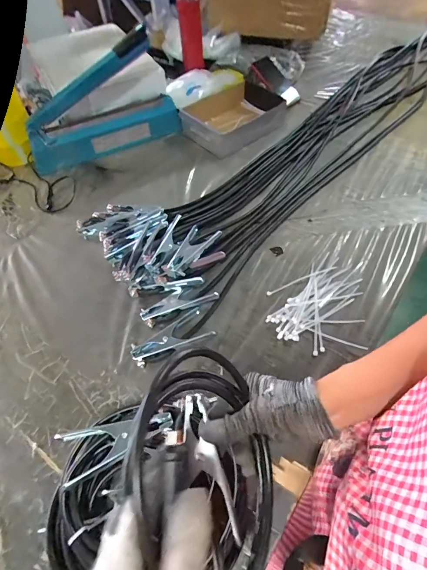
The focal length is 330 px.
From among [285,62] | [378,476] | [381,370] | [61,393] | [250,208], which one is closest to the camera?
[378,476]

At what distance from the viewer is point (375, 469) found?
25.5 centimetres

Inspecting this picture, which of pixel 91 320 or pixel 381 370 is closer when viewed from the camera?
pixel 381 370

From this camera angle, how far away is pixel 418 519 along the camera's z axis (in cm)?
19.6

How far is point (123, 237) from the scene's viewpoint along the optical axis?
647 mm

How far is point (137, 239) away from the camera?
2.082ft

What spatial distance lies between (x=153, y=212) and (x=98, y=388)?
1.145 ft

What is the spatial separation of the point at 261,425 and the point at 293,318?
0.930ft

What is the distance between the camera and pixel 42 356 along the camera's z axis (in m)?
0.555

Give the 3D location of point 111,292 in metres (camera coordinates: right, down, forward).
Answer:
(-0.189, 0.014, 0.614)

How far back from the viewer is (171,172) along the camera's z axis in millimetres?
852

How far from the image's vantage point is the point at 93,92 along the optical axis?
868 mm

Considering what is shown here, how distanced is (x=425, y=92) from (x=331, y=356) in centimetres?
85.8

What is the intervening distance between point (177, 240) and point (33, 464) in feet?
1.425

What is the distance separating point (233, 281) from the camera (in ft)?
2.070

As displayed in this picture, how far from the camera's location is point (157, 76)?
2.868ft

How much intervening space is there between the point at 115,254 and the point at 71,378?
0.238 m

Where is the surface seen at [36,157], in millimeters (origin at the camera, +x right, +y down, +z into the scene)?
(-434, -313, 818)

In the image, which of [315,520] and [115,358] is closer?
[315,520]

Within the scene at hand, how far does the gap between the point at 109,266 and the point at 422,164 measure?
766mm

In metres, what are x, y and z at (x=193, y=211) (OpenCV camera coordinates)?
(-0.044, -0.158, 0.721)

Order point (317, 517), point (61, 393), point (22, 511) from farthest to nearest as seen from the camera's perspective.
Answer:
point (61, 393) > point (22, 511) > point (317, 517)

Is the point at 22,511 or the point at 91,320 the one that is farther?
the point at 91,320
